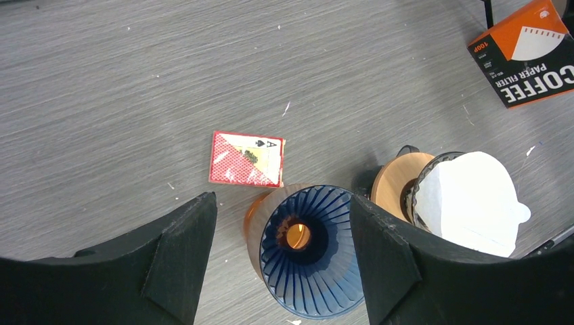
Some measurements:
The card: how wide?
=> 6.4 cm
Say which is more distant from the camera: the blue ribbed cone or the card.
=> the card
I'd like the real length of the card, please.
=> 9.1 cm
